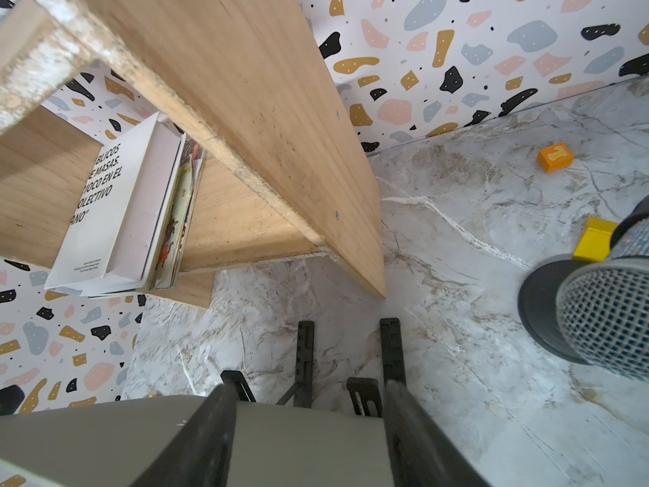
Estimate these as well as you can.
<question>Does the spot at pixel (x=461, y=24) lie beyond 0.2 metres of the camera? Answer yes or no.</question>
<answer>Yes.</answer>
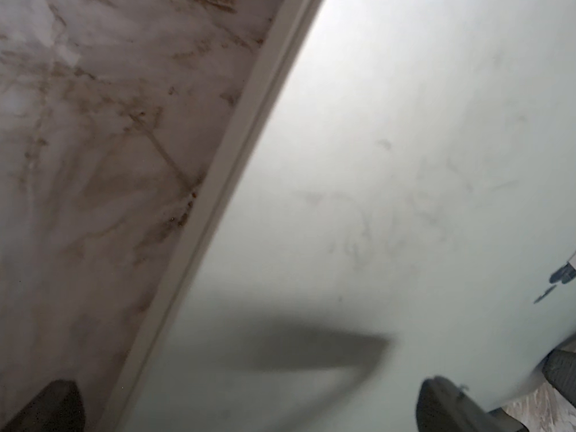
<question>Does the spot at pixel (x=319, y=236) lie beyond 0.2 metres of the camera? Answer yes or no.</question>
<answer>No.</answer>
